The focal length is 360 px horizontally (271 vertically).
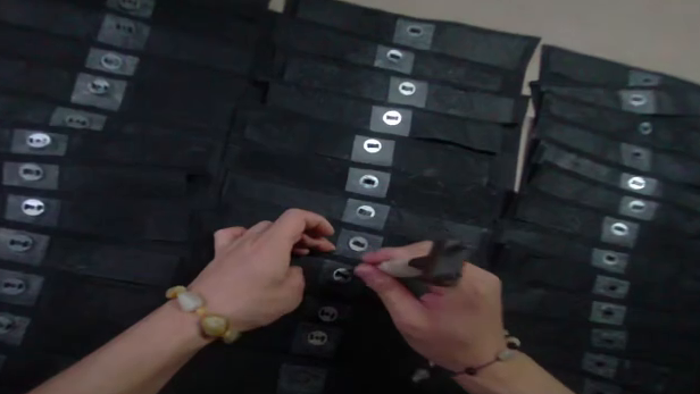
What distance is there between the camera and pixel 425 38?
0.426m

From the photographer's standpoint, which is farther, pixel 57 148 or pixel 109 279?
pixel 57 148

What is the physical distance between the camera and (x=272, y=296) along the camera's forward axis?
222 mm

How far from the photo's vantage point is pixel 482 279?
9.49 inches

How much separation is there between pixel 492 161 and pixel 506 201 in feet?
0.182

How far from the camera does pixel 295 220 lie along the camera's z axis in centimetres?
26.2

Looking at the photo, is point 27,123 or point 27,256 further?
point 27,123

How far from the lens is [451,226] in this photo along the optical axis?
36.9 centimetres

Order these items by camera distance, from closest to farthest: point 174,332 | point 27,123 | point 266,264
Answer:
point 174,332 → point 266,264 → point 27,123

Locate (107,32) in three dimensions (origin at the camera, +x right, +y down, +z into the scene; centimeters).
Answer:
(-21.5, -19.3, 32.0)

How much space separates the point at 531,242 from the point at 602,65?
0.291m

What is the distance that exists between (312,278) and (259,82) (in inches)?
9.57

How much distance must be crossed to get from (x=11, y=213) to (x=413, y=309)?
31.9 centimetres

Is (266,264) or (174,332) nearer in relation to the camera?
(174,332)

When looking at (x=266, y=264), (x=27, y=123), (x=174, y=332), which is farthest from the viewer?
(x=27, y=123)

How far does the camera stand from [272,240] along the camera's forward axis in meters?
0.244

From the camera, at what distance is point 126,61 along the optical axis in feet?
1.046

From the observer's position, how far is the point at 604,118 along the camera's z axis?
473 millimetres

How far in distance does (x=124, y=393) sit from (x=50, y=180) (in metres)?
0.226

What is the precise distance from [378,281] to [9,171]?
312 millimetres

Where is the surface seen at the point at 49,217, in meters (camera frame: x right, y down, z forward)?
(-0.241, 0.020, 0.253)

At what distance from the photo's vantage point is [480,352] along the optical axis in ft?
0.750

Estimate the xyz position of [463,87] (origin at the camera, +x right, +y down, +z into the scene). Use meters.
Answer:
(0.110, -0.143, 0.427)
